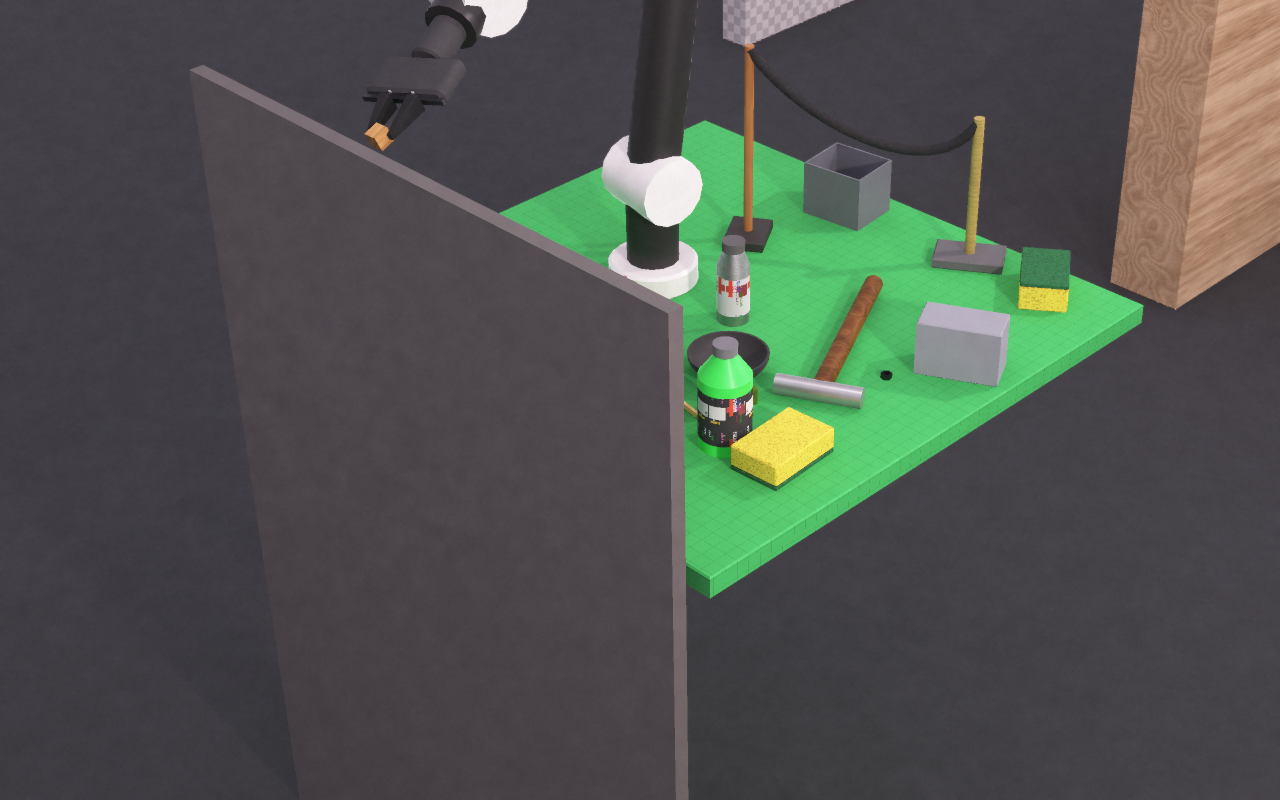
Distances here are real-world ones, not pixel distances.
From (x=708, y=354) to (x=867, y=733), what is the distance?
917mm

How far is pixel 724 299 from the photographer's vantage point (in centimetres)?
267.5

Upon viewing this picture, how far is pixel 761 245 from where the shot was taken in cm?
284.7

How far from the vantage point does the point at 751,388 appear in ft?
7.931

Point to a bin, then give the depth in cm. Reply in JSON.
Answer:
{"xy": [847, 186], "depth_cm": 287.7}

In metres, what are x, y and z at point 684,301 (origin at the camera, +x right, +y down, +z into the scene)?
(0.059, -0.130, 2.751)

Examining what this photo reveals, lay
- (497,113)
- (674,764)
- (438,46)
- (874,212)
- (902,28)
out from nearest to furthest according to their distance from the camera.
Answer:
(674,764) < (438,46) < (874,212) < (497,113) < (902,28)

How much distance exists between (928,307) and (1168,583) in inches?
47.85

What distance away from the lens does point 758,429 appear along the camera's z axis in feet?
7.984

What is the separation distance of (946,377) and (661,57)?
1.754 feet

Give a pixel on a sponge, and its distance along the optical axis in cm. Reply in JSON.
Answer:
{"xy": [1044, 279], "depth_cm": 269.9}

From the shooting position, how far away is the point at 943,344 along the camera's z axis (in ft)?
8.377

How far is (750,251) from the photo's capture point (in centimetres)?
285.8

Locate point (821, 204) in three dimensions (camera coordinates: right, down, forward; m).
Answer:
(0.255, -0.275, 2.922)

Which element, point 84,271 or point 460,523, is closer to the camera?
point 460,523

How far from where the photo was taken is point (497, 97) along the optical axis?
5.273 metres

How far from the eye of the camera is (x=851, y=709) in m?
3.322

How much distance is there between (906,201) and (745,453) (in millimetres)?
2468

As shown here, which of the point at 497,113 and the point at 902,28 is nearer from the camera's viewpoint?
the point at 497,113
